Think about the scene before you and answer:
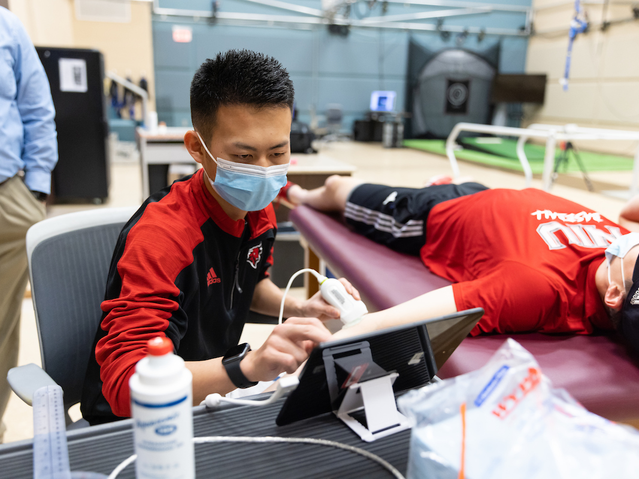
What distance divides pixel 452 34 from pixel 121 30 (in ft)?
19.0

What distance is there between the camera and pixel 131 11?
24.7 ft

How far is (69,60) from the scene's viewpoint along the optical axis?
406 cm

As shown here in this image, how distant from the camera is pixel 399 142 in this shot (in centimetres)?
873

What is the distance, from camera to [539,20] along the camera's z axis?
9.13 m

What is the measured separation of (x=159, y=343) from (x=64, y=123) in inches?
177

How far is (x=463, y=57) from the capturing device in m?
8.89

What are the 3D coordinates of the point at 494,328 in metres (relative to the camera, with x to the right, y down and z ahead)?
(0.42, 0.21, 1.18)

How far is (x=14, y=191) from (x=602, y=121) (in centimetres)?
847

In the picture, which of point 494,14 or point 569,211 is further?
point 494,14

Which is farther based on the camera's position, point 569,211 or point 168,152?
point 168,152

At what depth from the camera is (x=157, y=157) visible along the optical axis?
3831 mm

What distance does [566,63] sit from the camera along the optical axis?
802cm

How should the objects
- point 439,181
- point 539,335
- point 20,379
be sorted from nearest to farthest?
point 20,379 < point 539,335 < point 439,181

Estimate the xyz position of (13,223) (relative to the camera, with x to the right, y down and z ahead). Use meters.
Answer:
(-0.98, -0.05, 1.58)

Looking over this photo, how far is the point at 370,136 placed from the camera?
9268 mm

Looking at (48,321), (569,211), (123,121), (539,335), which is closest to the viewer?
(48,321)

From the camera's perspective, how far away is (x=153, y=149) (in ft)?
12.5

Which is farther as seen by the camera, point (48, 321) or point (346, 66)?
point (346, 66)

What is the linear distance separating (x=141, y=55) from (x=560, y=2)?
708cm

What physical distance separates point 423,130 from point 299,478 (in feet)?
30.5

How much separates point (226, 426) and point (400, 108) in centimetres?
946

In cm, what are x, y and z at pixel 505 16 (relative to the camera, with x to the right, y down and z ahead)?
(351, -420, 925)
